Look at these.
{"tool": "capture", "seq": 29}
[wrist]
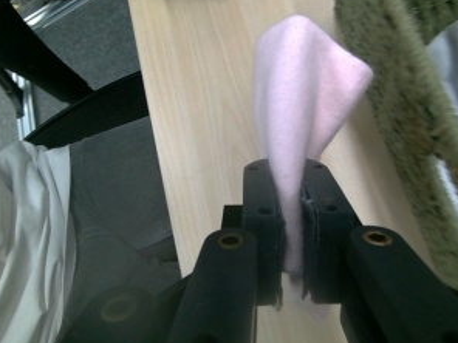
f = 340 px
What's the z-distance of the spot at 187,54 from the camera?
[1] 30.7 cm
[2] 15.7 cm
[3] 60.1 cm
1
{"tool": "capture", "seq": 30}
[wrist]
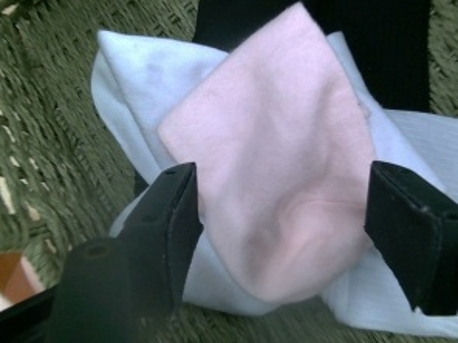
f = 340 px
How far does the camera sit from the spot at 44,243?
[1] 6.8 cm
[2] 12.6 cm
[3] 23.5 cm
2
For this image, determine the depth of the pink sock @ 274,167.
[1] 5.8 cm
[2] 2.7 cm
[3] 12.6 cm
3
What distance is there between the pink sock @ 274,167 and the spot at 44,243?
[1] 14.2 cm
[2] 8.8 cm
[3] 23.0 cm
2
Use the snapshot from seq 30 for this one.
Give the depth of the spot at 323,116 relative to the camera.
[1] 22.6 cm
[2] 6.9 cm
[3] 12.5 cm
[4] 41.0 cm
3
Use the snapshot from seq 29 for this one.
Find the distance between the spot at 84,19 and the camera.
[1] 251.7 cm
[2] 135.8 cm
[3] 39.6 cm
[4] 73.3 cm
2
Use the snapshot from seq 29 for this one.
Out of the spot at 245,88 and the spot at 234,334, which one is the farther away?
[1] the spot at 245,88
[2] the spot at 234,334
1
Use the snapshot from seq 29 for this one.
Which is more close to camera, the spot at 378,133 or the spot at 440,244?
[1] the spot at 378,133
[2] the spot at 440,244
2
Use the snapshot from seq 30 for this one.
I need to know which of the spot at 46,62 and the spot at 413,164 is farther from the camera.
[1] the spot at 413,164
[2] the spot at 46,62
2
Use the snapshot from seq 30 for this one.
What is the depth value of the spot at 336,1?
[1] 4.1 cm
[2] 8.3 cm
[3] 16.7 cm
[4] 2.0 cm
3
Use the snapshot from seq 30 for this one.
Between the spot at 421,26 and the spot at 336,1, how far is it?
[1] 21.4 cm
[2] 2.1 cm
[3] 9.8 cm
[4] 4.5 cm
4
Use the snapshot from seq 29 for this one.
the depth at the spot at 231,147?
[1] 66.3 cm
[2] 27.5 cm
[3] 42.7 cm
2
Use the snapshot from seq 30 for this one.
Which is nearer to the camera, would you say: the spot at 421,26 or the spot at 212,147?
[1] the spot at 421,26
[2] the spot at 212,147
2
